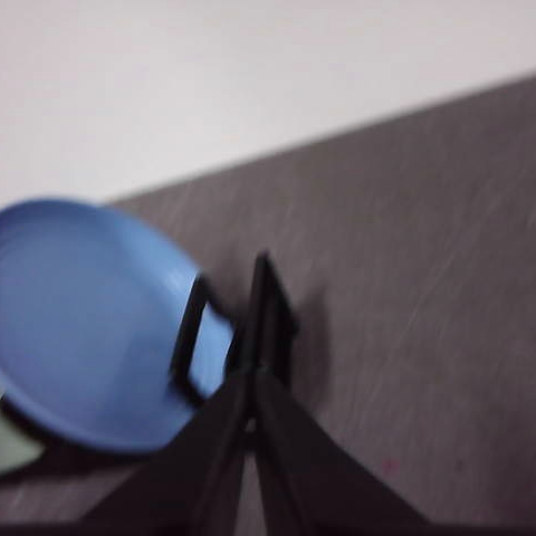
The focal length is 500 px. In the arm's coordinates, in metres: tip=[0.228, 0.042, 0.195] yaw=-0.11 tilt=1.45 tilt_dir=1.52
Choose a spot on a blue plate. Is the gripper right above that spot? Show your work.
Blue plate: pixel (84, 318)
Spot straight below the gripper: below the image
Offset right in the image ≈ -0.153 m
Offset up in the image ≈ 0.197 m
Image right, in the arm's axes = (cos(yaw), sin(yaw)) = (cos(-0.11), sin(-0.11)) = (0.994, -0.110)
Image up, in the arm's axes = (-sin(yaw), cos(yaw)) = (0.110, 0.994)
Move = offset right * image right + offset up * image up = -0.153 * (0.994, -0.110) + 0.197 * (0.110, 0.994) = (-0.130, 0.213) m
Target = tip + move = (0.228, 0.042) + (-0.130, 0.213) = (0.098, 0.255) m
Length of the move = sqrt((-0.130)^2 + 0.213^2) = 0.250 m
Lined up (within 0.02 m)? 0.250 >= 0.02, so no
